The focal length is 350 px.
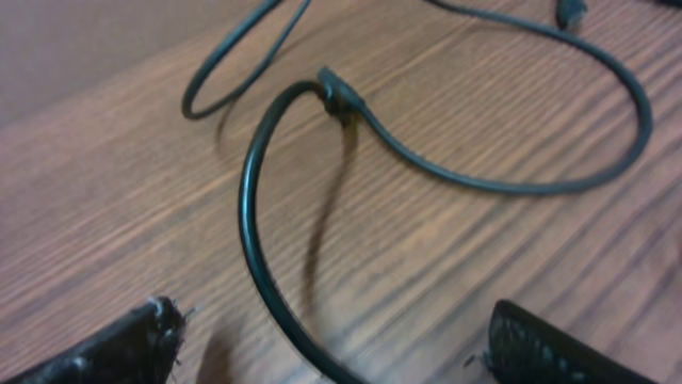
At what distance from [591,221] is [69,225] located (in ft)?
0.716

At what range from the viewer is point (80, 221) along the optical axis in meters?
0.162

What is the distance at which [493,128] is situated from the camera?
0.153 meters

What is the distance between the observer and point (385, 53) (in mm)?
207

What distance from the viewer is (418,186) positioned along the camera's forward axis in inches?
5.51

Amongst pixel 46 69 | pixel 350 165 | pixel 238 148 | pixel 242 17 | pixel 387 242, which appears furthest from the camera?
pixel 242 17

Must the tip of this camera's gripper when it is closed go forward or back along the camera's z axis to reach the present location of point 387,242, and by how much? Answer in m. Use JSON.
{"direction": "forward", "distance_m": 0.031}

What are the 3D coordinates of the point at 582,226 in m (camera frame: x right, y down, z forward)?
(0.084, 0.012, 0.117)

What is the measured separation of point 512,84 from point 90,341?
0.187 m

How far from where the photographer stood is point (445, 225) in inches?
4.98

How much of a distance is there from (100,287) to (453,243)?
5.38 inches

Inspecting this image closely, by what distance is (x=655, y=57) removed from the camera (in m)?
0.165

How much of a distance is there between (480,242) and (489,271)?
0.011 meters

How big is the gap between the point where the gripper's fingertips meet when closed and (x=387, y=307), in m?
0.023

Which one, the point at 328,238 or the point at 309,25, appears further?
the point at 309,25

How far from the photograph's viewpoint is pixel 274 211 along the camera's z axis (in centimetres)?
14.4

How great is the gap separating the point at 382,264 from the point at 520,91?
11.2cm

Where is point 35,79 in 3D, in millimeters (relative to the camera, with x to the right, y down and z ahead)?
(-206, -76, 233)

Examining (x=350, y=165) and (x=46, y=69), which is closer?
(x=350, y=165)

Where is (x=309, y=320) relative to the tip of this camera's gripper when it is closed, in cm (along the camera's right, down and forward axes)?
(-0.9, 0.8, 1.8)

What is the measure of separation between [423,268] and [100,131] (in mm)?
205

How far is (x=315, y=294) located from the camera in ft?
0.388

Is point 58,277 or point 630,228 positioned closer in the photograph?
point 630,228

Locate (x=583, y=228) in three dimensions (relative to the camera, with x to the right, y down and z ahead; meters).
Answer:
(0.083, 0.013, 0.116)

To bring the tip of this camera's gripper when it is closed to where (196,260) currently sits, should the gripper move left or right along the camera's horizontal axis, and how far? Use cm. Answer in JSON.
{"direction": "left", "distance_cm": 5.6}

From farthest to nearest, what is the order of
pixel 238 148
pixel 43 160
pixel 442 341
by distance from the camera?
1. pixel 43 160
2. pixel 238 148
3. pixel 442 341

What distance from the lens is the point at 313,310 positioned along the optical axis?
0.115 meters
